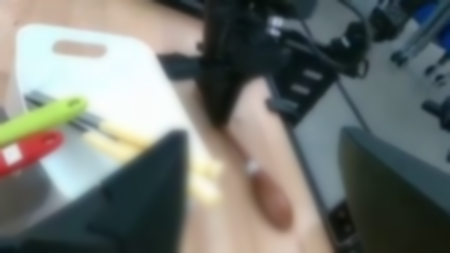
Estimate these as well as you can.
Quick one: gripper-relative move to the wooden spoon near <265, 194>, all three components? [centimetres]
That's 3.9 cm to the right, 24.2 cm down and 30.8 cm forward.

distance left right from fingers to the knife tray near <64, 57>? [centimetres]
Roughly 17.3 cm to the left.

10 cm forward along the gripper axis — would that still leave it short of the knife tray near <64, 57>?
Yep.

